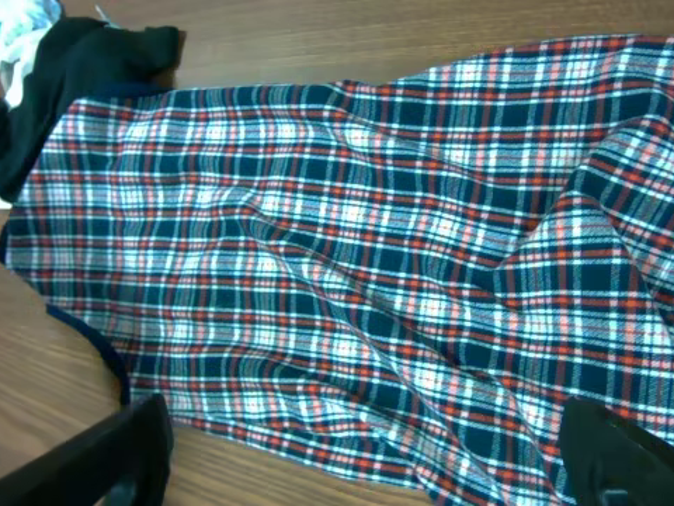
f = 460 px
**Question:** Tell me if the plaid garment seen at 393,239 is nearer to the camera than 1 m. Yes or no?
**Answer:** Yes

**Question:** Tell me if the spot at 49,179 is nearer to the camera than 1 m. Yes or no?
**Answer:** Yes

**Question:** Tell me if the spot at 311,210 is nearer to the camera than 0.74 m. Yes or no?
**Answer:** Yes

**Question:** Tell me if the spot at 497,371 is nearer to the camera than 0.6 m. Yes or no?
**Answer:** Yes

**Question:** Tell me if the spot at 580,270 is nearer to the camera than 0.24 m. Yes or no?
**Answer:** No

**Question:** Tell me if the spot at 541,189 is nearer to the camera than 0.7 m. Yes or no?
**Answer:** Yes

